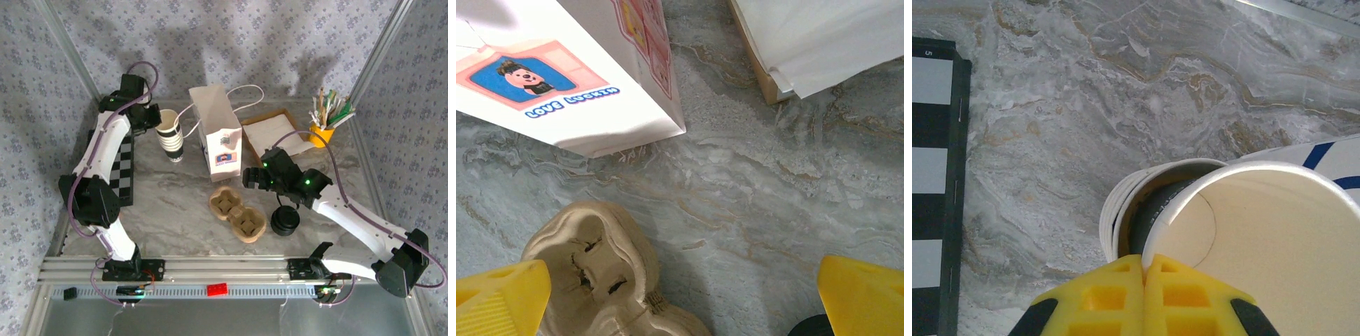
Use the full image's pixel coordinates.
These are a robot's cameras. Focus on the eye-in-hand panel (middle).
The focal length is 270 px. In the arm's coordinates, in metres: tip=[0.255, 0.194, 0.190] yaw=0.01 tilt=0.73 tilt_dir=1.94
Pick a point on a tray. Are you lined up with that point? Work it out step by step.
Tray: at (588, 273)
Where the gripper would land, going straight down: (739, 246)
Gap right in the picture ~ -0.138 m
Gap up in the picture ~ -0.023 m
Picture right, in the arm's axes = (cos(yaw), sin(yaw)) = (cos(0.01), sin(0.01)) = (1.000, 0.010)
Picture up, in the arm's axes = (-sin(yaw), cos(yaw)) = (-0.010, 1.000)
Move = gap right * picture right + gap up * picture up = -0.138 * (1.000, 0.010) + (-0.023) * (-0.010, 1.000) = (-0.138, -0.024) m
Target = tip + move = (0.255, 0.194) + (-0.138, -0.024) = (0.117, 0.170) m
Distance to move = sqrt((-0.138)**2 + (-0.024)**2) = 0.140 m
Lined up (within 0.02 m)? 0.140 >= 0.02, so no
